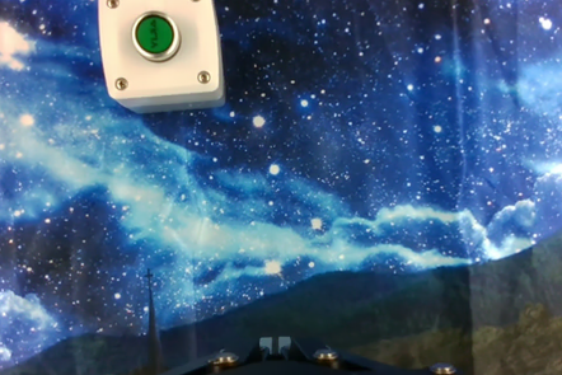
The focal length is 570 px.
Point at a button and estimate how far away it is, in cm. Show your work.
Location: (157, 41)
Opposite edges: (157, 13), (157, 60)
Apparent span = 60 - 13 = 47 px
Real span ~ 2.8 cm
Distance = focal length * real span / apparent span = 570 * 2.8 / 47 = 34.0 cm
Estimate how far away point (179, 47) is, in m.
0.37
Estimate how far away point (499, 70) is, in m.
0.44
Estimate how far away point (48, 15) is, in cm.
43.3
